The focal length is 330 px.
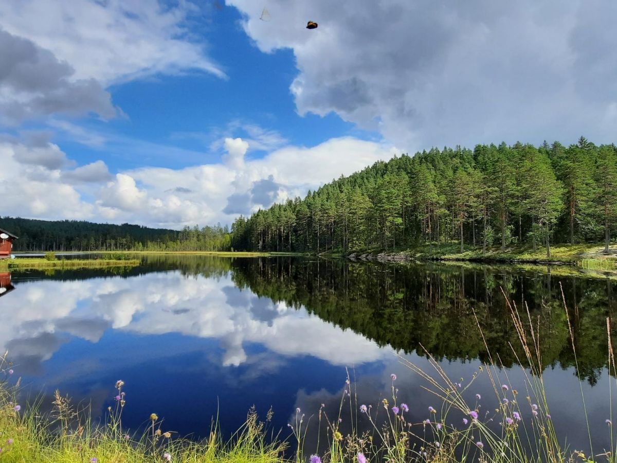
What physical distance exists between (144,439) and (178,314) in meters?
12.2

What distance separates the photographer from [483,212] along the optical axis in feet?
195

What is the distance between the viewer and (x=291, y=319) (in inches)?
638

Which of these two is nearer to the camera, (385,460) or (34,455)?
(34,455)

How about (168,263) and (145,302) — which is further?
(168,263)

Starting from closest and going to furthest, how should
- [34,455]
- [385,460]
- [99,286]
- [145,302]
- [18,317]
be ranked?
[34,455], [385,460], [18,317], [145,302], [99,286]

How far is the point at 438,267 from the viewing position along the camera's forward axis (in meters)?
42.3

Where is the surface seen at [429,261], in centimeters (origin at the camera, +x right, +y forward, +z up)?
(2151, 5831, -533)

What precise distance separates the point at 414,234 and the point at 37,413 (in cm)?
7836

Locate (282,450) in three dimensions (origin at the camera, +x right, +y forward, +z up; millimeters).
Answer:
(-438, 5644, -3741)

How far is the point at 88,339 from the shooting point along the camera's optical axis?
42.6 feet

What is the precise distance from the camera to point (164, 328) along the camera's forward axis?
48.3 ft

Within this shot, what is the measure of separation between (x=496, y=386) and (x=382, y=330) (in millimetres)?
5869

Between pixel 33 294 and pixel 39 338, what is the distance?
12.7 m

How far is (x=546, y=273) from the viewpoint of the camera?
3174cm

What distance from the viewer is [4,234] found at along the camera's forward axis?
4717cm

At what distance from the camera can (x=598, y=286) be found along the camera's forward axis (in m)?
22.2

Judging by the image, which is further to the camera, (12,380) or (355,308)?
(355,308)

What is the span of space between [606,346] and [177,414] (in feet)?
40.7

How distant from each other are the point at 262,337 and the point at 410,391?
690cm

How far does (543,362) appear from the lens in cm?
932

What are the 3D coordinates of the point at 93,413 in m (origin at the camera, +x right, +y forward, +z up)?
(-4.48, 7.05, -3.82)

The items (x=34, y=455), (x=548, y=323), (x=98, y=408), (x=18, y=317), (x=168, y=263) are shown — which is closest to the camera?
(x=34, y=455)
